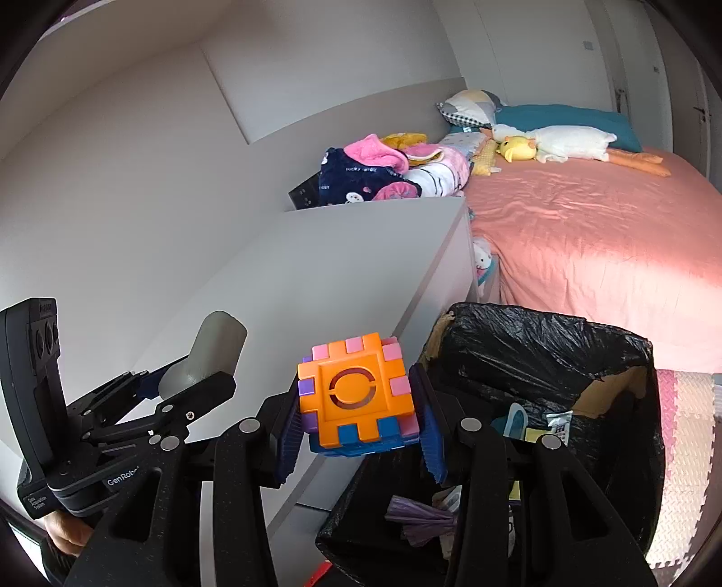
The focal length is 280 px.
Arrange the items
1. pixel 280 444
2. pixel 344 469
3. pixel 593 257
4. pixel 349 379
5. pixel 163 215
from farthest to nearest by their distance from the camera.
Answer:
pixel 593 257
pixel 163 215
pixel 344 469
pixel 349 379
pixel 280 444

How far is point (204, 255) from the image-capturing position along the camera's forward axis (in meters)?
0.565

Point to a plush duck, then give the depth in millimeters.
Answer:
[555,145], 1002 millimeters

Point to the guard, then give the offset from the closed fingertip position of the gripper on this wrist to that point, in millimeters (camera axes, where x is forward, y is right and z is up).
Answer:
(212,352), offset (25, -94, 6)

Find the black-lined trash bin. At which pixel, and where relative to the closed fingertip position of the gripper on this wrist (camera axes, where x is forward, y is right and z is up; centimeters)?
(542, 361), offset (20.5, 26.1, -4.7)

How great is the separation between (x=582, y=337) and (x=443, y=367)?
21.1 centimetres

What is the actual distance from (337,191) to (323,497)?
698mm

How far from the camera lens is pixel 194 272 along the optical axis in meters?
0.550

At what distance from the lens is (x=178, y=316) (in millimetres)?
509

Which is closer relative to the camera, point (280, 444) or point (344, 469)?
point (280, 444)

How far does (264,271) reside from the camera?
0.491 meters

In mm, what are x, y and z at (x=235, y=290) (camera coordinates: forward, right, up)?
(482, -234, 25)

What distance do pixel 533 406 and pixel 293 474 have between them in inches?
16.07

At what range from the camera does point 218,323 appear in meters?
0.166

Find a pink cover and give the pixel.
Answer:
(609, 235)

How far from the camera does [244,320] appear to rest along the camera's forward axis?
393 millimetres

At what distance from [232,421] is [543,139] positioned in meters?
1.684

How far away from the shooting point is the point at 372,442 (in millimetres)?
86

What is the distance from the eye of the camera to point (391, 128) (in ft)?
3.533

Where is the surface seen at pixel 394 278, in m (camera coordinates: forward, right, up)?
(0.338, 0.040, 0.032)

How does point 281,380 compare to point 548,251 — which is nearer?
point 281,380
